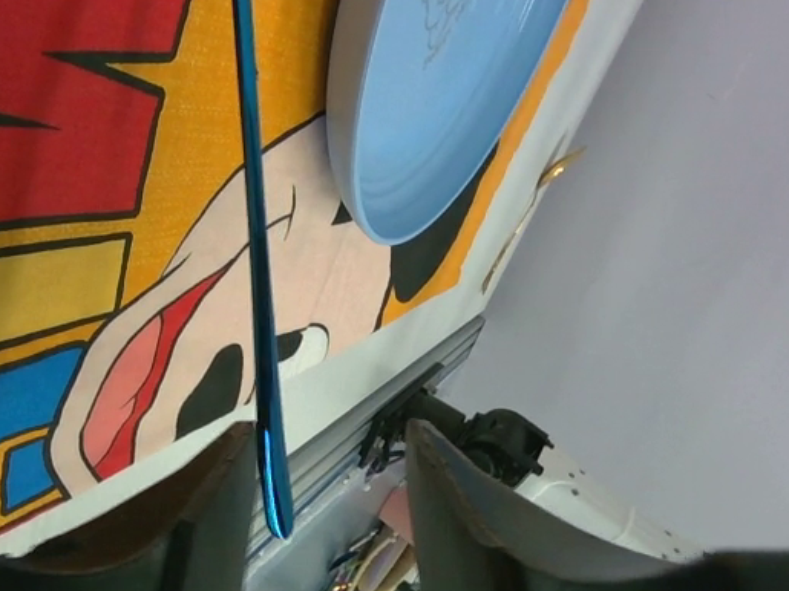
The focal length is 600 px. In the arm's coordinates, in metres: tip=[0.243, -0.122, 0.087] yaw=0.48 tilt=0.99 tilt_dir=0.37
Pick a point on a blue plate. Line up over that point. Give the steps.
Blue plate: at (431, 69)
Where the gripper would land: (113, 306)
Error right in the image ≈ 0.182 m
Error up in the image ≈ -0.012 m, ignoring height (the point only appears above the landing spot because of the viewpoint)
Image right, in the arm's axes = (cos(yaw), sin(yaw)) = (cos(0.48), sin(0.48)) = (0.887, 0.462)
Image up, in the arm's axes = (-sin(yaw), cos(yaw)) = (-0.462, 0.887)
Move = error right · image right + error up · image up = 0.182 · (0.887, 0.462) + (-0.012) · (-0.462, 0.887) = (0.167, 0.073) m
Goal = tip + move = (0.243, -0.122) + (0.167, 0.073) = (0.410, -0.049) m
Length of the move = √(0.167² + 0.073²) = 0.182 m
Already lined up (within 0.02 m)? 0.182 ≥ 0.02, so no
